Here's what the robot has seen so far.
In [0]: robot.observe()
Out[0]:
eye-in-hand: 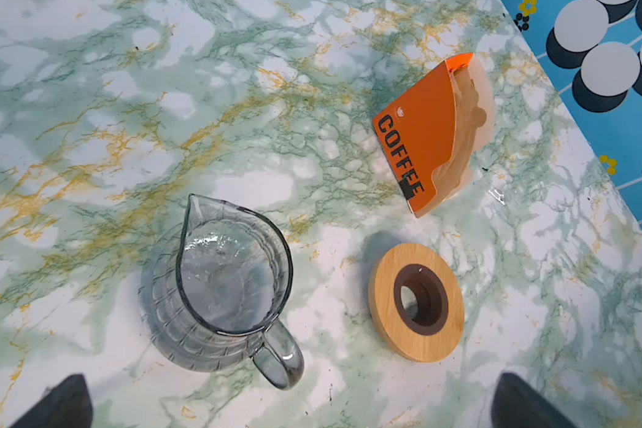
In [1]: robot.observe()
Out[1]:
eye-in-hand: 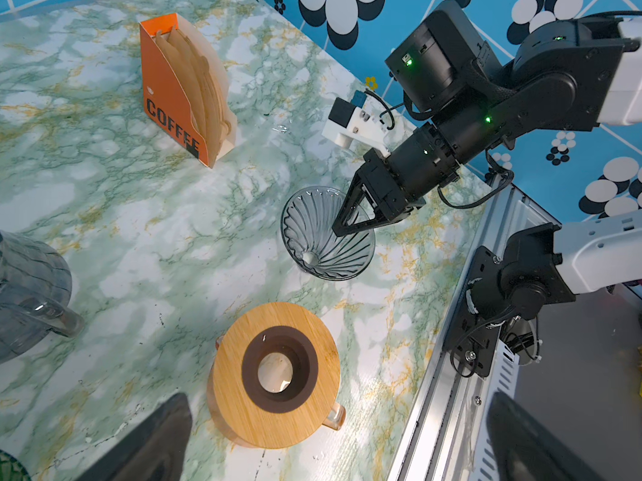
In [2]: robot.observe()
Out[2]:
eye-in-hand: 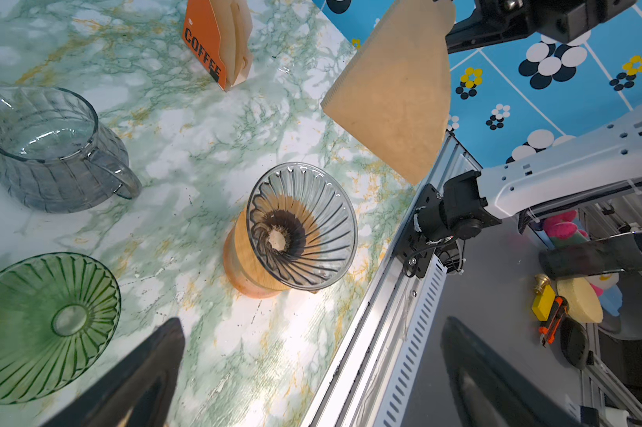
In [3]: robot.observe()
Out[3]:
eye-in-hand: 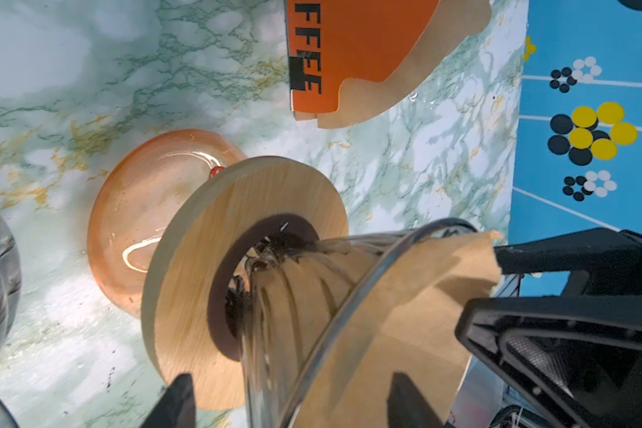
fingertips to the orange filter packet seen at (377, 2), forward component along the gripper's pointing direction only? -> 0.167 m.
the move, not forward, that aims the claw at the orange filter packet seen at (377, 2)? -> Right by 0.049 m and up by 0.058 m.
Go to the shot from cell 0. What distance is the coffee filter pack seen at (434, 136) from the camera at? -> 0.415 m.
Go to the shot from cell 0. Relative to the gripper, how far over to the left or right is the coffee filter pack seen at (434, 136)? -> Right by 0.149 m.
